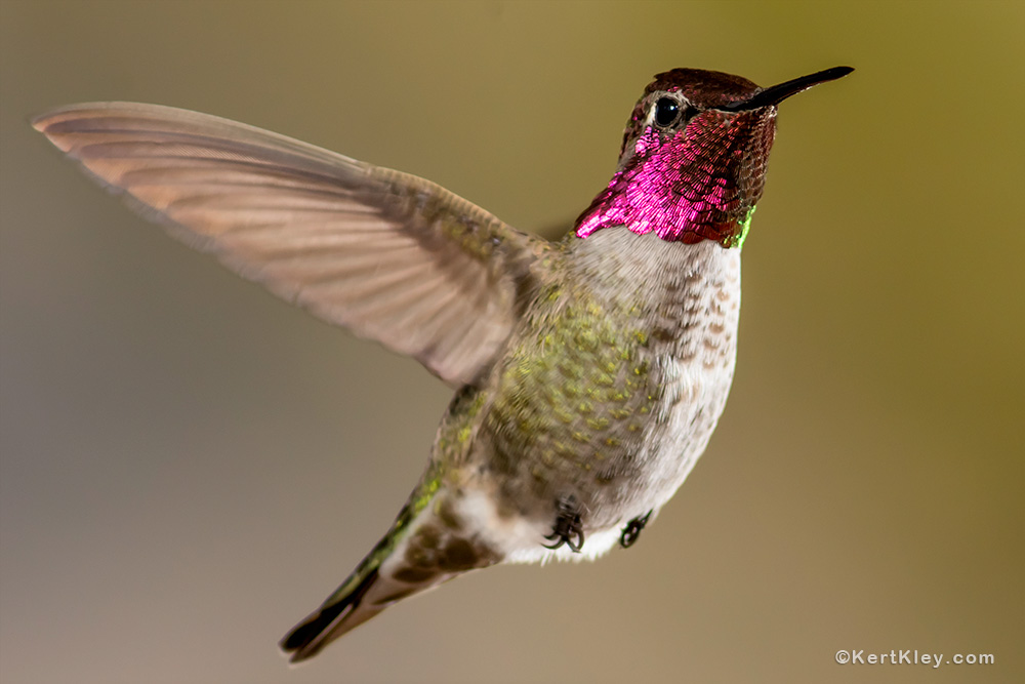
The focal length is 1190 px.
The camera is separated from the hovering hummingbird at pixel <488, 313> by 14 cm.
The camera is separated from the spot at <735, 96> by 13 cm.
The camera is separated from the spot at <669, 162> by 13 cm.
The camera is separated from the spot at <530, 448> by 14 cm.
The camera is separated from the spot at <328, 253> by 14 cm.
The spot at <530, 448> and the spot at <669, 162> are 4 cm apart.
